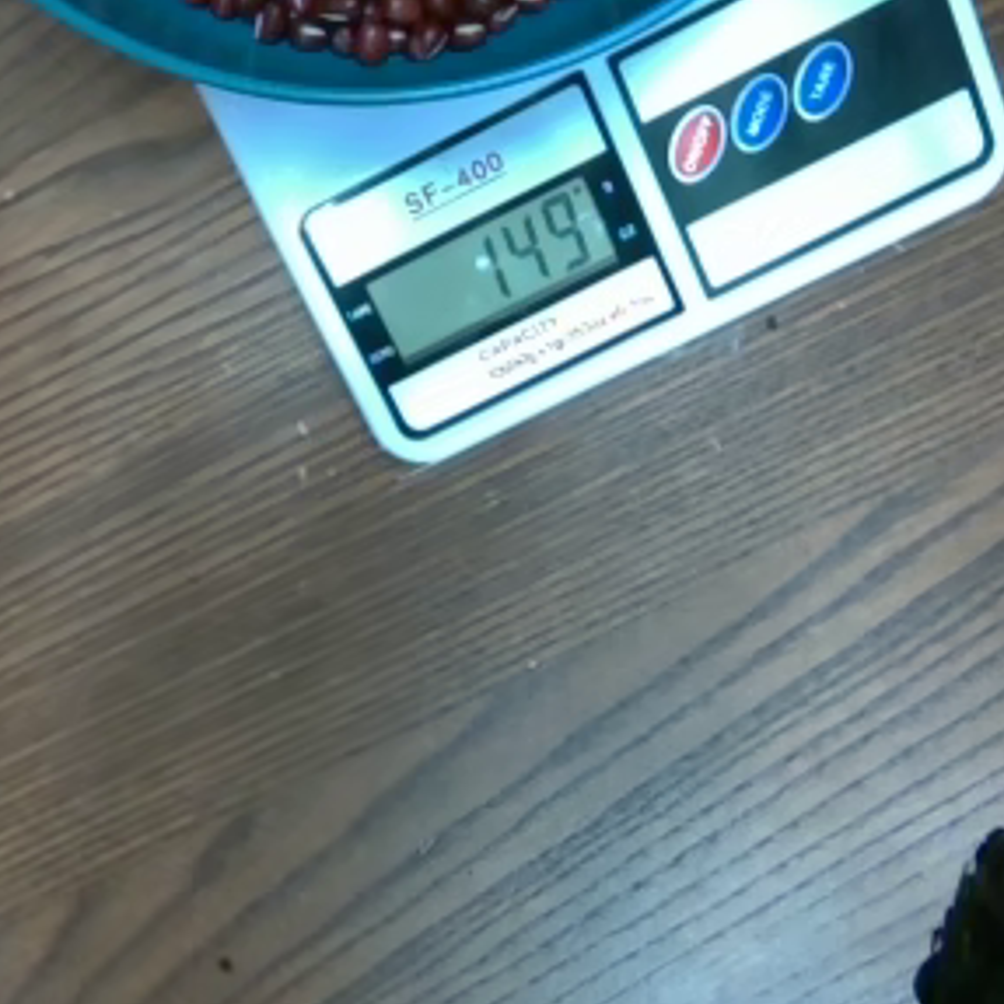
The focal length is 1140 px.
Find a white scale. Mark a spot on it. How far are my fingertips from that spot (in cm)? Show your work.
Where the fingertips would meet: pixel (409, 919), depth ~ 9.5 cm
White scale: pixel (529, 229), depth ~ 24.7 cm
Forward = object depth - fingertip depth = 24.7 - 9.5 = 15.2 cm
Right of the fingertips ~ 2.5 cm
Down from the fingertips ~ -9.6 cm
Total distance = sqrt(forward**2 + right**2 + down**2) = sqrt(15.2**2 + 2.5**2 + (-9.6)**2) = 18.2 cm
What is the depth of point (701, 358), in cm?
26.9
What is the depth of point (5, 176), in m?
0.27
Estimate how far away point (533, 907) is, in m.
0.29
